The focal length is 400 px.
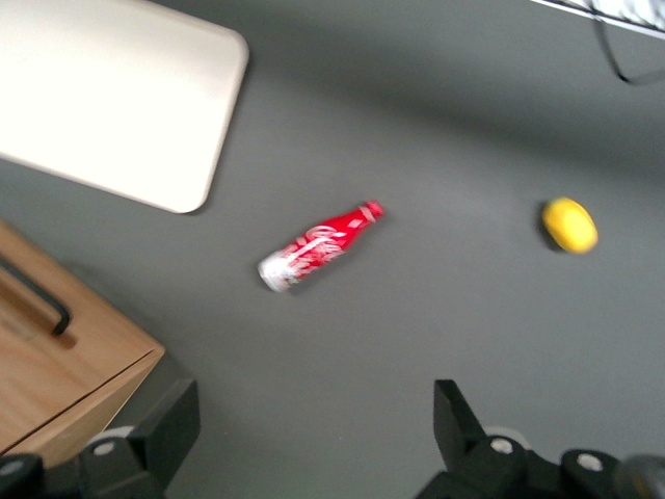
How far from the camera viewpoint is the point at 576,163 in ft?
1.955

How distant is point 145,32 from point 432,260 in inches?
21.17

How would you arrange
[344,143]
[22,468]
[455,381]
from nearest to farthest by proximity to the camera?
[22,468] → [344,143] → [455,381]

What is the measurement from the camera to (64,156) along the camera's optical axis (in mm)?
591

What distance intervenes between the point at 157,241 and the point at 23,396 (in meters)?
0.271

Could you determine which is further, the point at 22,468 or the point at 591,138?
the point at 591,138

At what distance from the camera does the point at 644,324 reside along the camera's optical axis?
621 mm

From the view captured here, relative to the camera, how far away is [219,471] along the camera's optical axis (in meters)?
0.645

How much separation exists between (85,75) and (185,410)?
0.632 metres

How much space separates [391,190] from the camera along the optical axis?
59.9 centimetres

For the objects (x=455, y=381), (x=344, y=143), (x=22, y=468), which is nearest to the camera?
(x=22, y=468)

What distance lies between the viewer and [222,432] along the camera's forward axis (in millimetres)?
638

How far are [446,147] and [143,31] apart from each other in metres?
0.471

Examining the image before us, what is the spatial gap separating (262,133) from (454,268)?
353mm

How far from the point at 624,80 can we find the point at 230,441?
81.8cm

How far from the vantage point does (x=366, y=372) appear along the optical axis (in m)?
0.628

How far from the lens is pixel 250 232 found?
1.983ft

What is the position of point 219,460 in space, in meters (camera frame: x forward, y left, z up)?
(0.643, 0.190, -0.340)

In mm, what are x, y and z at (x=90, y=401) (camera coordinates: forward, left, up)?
(439, 273, -168)

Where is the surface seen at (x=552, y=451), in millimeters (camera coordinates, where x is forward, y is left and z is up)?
(642, -348, -327)

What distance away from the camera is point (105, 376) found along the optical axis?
0.486 meters

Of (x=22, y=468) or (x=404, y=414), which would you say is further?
(x=404, y=414)
